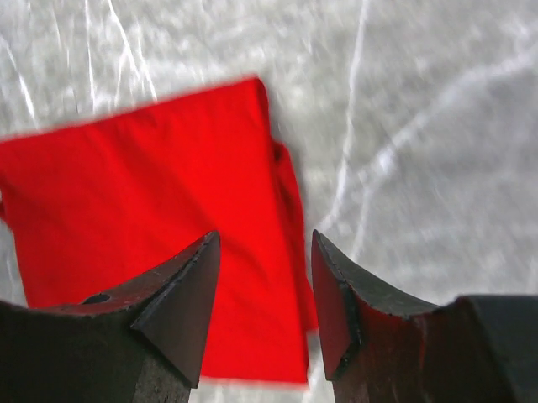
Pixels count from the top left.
How far should the hand move laterally to line up with the red cloth located at [107, 196] (inches)?
Answer:
left by 5
How far away along the pointing direction is the red cloth located at [107, 196] from the gripper fingertips (inches)?
Answer:
3
